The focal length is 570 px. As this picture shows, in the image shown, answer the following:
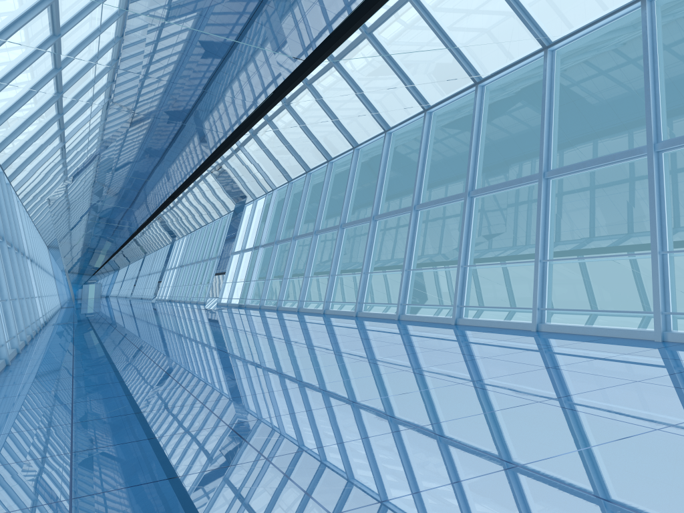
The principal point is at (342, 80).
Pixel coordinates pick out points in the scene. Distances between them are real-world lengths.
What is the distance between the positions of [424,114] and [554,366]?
27.2ft

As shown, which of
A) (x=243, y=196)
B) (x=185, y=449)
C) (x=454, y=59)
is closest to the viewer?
(x=185, y=449)

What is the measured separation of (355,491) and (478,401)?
1.88 m

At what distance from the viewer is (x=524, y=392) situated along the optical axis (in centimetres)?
437

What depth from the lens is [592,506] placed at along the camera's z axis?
7.55ft

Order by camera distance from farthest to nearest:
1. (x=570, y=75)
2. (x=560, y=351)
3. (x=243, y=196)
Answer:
(x=570, y=75) > (x=243, y=196) > (x=560, y=351)

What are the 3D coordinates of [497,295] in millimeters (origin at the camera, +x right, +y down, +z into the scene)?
(11373, 15767, 41414)

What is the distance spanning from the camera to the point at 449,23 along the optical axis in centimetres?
703

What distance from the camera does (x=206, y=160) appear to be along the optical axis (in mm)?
13202

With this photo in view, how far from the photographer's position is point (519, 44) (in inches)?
360

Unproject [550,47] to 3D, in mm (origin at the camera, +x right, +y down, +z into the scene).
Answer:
(3641, -581, 9897)

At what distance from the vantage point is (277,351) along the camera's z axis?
7.90 metres

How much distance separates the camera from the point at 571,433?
326 cm

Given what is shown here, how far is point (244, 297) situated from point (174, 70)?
34138mm

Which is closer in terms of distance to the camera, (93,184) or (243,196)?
(93,184)

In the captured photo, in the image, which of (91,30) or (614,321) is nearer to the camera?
(91,30)

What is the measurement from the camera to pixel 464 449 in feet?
10.2

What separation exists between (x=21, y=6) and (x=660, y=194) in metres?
8.09

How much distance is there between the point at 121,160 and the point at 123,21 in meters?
7.78

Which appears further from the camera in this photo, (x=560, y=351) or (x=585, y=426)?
(x=560, y=351)

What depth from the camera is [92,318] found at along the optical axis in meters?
21.6

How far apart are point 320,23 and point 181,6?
155cm

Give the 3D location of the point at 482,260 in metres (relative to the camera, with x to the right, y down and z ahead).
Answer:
(10.36, 13.26, 41.67)
